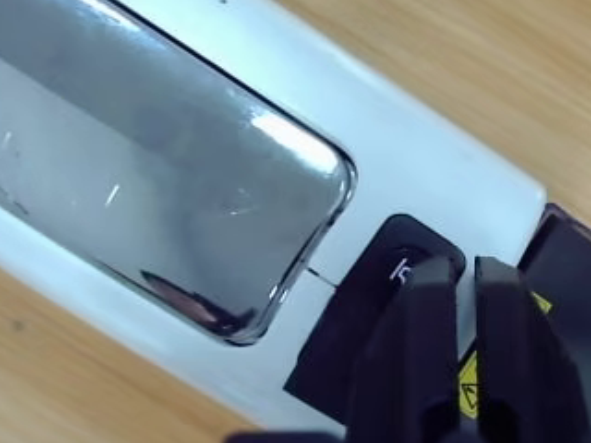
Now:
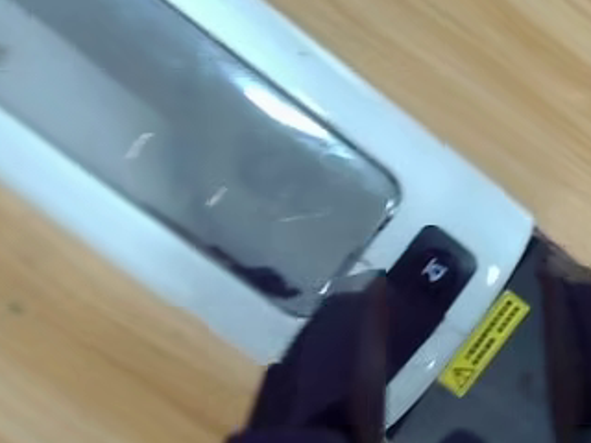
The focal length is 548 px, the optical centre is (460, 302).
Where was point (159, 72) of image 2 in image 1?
[32, 42]
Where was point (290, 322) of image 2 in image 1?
[228, 351]
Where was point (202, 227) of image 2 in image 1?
[104, 244]
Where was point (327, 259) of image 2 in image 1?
[267, 269]
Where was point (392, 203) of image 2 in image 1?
[344, 188]
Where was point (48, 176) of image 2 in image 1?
out of view
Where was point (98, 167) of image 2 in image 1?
out of view
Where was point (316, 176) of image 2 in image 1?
[240, 159]
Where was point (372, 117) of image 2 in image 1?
[316, 75]
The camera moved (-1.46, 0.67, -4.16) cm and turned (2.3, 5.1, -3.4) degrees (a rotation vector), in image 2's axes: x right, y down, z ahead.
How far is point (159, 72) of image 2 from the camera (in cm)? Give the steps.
Same point in image 1: (32, 42)
Lens distortion: small
Without the rotation = (32, 42) rotated by (-2.3, -5.1, 3.4) degrees = (-26, 22)
Disparity in x = -26 - 159 = -185 px
Pixels from centre = -26 - 460 = -486 px
Depth = (focal length * move right - pixels from centre * move ahead) / disparity = (548 * (-1.46) - (-486) * (-4.16)) / (-185) = (-800.08 - 2021.76) / (-185) = -2821.84 / (-185) = 15.3 cm
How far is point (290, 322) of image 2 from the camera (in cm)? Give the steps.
Same point in image 1: (228, 351)
Lens distortion: small
Without the rotation = (228, 351) rotated by (-2.3, -5.1, 3.4) degrees = (164, 360)
Disparity in x = 164 - 290 = -126 px
Pixels from centre = 164 - 460 = -296 px
Depth = (focal length * move right - pixels from centre * move ahead) / disparity = (548 * (-1.46) - (-296) * (-4.16)) / (-126) = (-800.08 - 1231.36) / (-126) = -2031.44 / (-126) = 16.1 cm
